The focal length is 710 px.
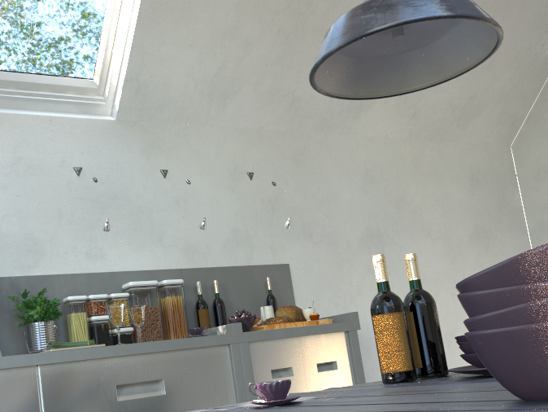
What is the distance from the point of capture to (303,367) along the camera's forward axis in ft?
12.1

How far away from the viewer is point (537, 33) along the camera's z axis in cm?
547

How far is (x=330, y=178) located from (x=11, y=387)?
2688 millimetres

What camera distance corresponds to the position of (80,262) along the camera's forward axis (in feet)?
12.2

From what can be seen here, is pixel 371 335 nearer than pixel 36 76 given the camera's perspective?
No

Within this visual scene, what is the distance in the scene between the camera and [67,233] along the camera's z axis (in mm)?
3726

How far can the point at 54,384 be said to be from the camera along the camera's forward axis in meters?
2.94

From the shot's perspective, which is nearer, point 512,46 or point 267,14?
point 267,14

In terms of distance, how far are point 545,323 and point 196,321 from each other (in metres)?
3.22

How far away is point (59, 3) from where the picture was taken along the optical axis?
12.3 ft

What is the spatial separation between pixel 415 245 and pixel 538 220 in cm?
129

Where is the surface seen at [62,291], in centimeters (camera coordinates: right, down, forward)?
(-111, 45, 361)

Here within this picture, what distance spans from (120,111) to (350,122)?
1.70 meters

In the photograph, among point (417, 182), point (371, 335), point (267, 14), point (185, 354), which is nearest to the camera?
point (185, 354)

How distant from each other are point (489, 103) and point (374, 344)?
2.15 meters

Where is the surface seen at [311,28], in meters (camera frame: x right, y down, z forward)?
(0.23, -1.06, 4.43)

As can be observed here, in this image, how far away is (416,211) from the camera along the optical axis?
527 centimetres

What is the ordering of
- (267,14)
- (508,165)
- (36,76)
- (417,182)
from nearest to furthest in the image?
1. (36,76)
2. (267,14)
3. (417,182)
4. (508,165)

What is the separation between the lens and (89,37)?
12.8 ft

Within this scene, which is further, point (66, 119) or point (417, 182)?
point (417, 182)

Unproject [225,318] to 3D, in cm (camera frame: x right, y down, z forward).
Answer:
(-28, 64, 402)

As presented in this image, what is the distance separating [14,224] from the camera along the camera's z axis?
3.57 meters

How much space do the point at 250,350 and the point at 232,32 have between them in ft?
5.98
